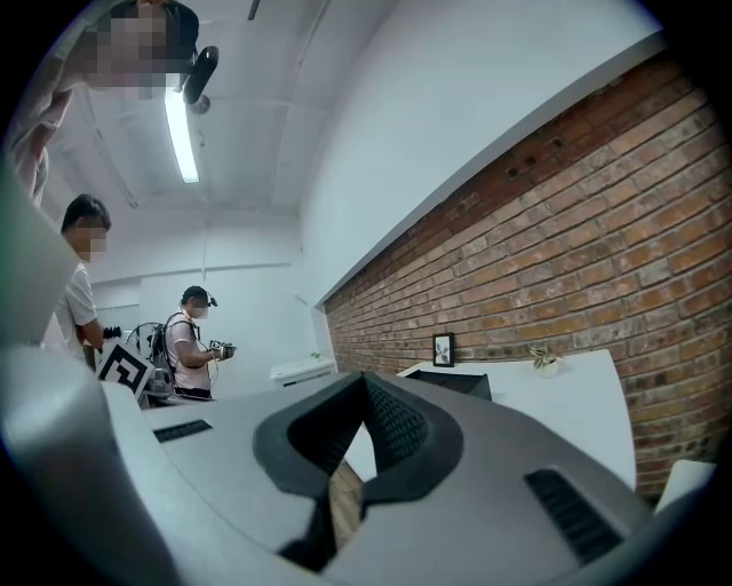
Find the distance between the surface at (463, 318) and the camera. (Unit: m) -> 0.66 m or so.
Tell which is farther away: the surface at (284, 340) or the surface at (281, 375). -> The surface at (284, 340) is further.
what is distance of the surface at (407, 248) to the camera
(Unit: m) -> It's 0.92 m away.
Can you tell how far the surface at (278, 167) is from the camera? (Unit: m) -> It's roughly 1.83 m from the lens.
How much is the distance from the surface at (278, 167) to the surface at (281, 375)? (Unit: m) -> They're about 2.42 m apart.
